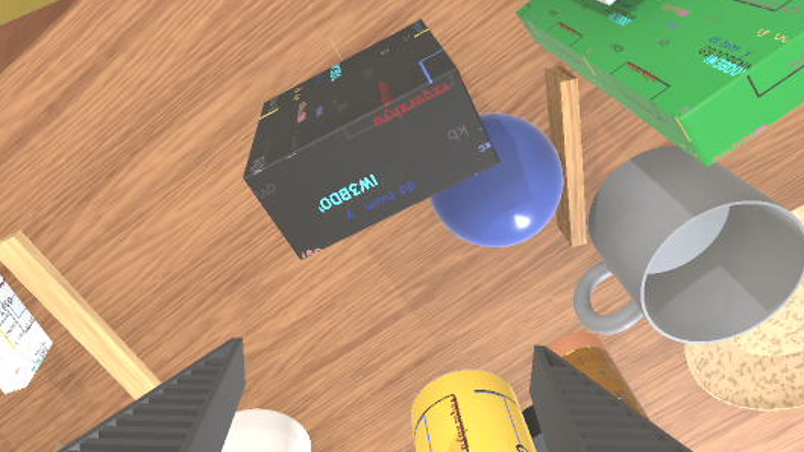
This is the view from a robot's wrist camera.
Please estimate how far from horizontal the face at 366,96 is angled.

90°

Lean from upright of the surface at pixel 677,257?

89°

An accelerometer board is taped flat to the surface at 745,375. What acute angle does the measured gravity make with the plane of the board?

65°

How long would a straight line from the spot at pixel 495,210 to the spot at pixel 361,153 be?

7.8 centimetres

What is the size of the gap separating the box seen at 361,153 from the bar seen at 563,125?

4.8 centimetres

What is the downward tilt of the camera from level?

59°

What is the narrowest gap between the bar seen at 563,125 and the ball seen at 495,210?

0.8 centimetres

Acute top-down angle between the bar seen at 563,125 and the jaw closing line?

78°

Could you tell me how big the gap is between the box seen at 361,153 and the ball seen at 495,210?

0.5 centimetres

